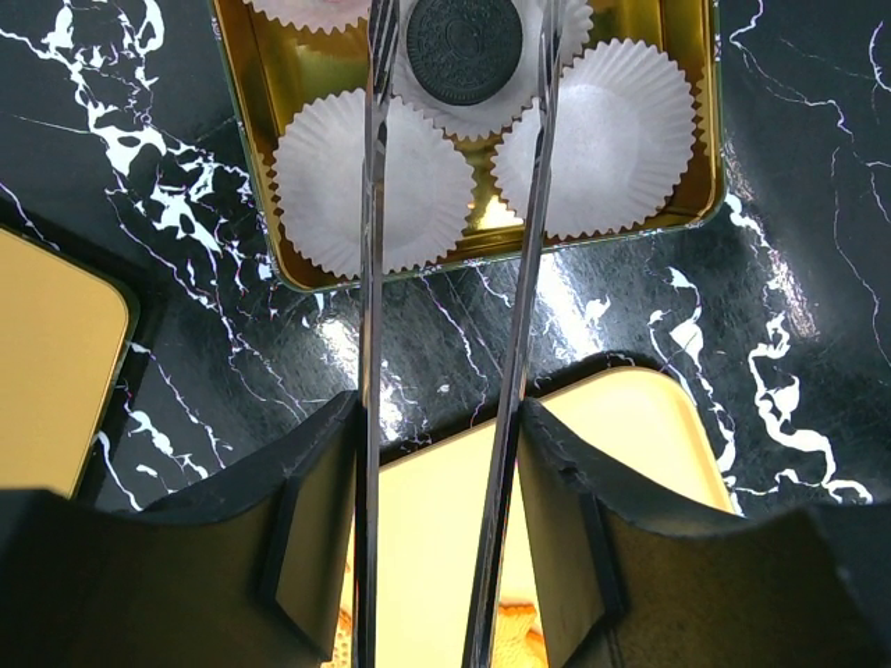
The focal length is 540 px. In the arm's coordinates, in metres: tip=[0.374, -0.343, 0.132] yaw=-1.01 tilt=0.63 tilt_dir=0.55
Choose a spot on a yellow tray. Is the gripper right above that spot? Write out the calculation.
Yellow tray: at (283, 66)
Spot straight below the gripper: (442, 321)
Gap right in the image: about -0.068 m
Gap up in the image: about 0.111 m
Image right, in the arm's axes = (cos(yaw), sin(yaw)) = (cos(-1.01), sin(-1.01)) = (0.532, -0.847)
Image up, in the arm's axes = (-sin(yaw), cos(yaw)) = (0.847, 0.532)
Move = gap right * image right + gap up * image up = -0.068 * (0.532, -0.847) + 0.111 * (0.847, 0.532) = (0.058, 0.117) m
Goal = tip + move = (0.374, -0.343) + (0.058, 0.117) = (0.432, -0.226) m
Length of the move = sqrt(0.058^2 + 0.117^2) = 0.131 m
Lined up (within 0.02 m)? 0.131 >= 0.02, so no
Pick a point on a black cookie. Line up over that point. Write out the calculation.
Black cookie: at (462, 42)
Spot straight below the gripper: (442, 321)
Gap right in the image: about 0.007 m
Gap up in the image: about 0.118 m
Image right, in the arm's axes = (cos(yaw), sin(yaw)) = (cos(-1.01), sin(-1.01)) = (0.532, -0.847)
Image up, in the arm's axes = (-sin(yaw), cos(yaw)) = (0.847, 0.532)
Move = gap right * image right + gap up * image up = 0.007 * (0.532, -0.847) + 0.118 * (0.847, 0.532) = (0.104, 0.057) m
Goal = tip + move = (0.374, -0.343) + (0.104, 0.057) = (0.478, -0.286) m
Length of the move = sqrt(0.104^2 + 0.057^2) = 0.119 m
Lined up before the move (within 0.02 m)? 0.119 >= 0.02, so no
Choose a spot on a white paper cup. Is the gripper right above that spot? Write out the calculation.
White paper cup: at (623, 142)
Spot straight below the gripper: (442, 321)
Gap right in the image: about 0.076 m
Gap up in the image: about 0.082 m
Image right, in the arm's axes = (cos(yaw), sin(yaw)) = (cos(-1.01), sin(-1.01)) = (0.532, -0.847)
Image up, in the arm's axes = (-sin(yaw), cos(yaw)) = (0.847, 0.532)
Move = gap right * image right + gap up * image up = 0.076 * (0.532, -0.847) + 0.082 * (0.847, 0.532) = (0.110, -0.021) m
Goal = tip + move = (0.374, -0.343) + (0.110, -0.021) = (0.484, -0.364) m
Length of the move = sqrt(0.110^2 + (-0.021)^2) = 0.112 m
Lined up (within 0.02 m)? 0.112 >= 0.02, so no
